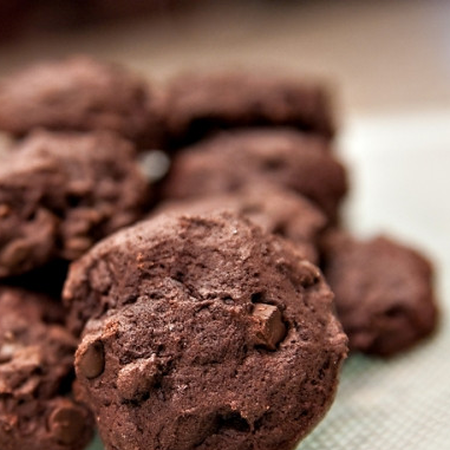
What's the z-distance of the chocolate cookie at (203, 344) from the camera? Tell me briefly.
220 millimeters, roughly.
What's the length of the vector from the chocolate cookie at (203, 344) to the pile of cookies at (109, 288)? Tell me briefly.
~25 millimeters
